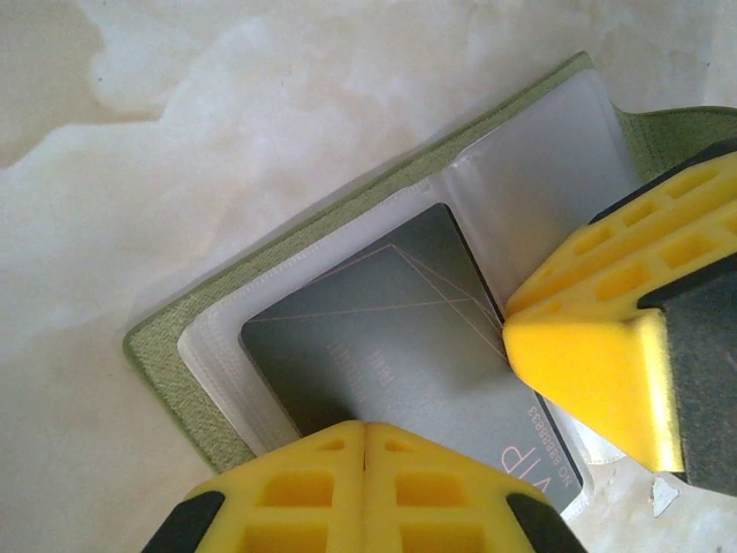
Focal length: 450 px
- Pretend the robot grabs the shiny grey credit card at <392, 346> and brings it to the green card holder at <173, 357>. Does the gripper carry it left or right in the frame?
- Left
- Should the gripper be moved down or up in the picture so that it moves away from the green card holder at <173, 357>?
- Down
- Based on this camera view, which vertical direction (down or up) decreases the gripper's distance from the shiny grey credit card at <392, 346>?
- Up
